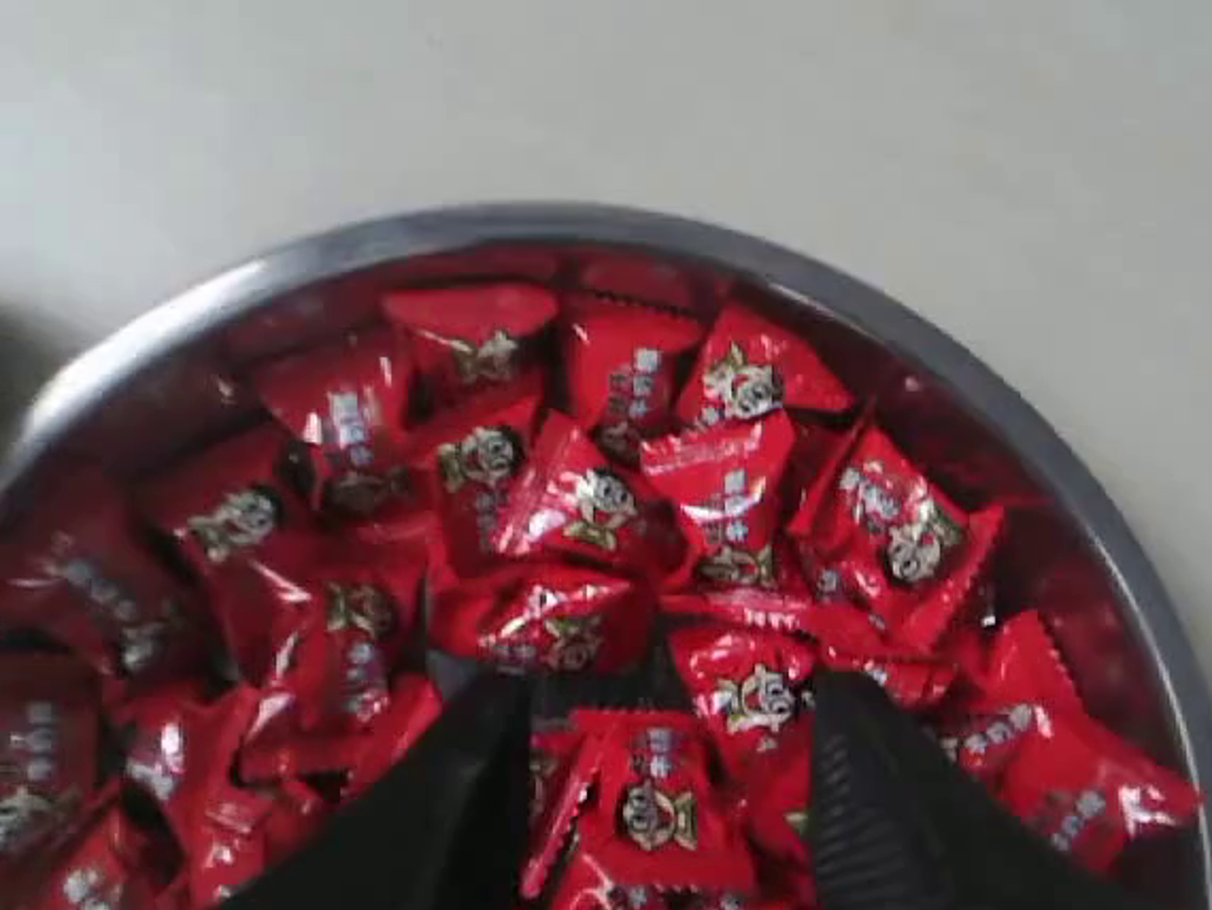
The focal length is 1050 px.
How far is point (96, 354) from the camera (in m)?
0.175
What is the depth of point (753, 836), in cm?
18.2
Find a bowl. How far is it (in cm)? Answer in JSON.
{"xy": [143, 398], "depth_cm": 18.0}
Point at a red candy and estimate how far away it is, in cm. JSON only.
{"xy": [470, 334], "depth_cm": 18.6}
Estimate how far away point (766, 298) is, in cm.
18.6
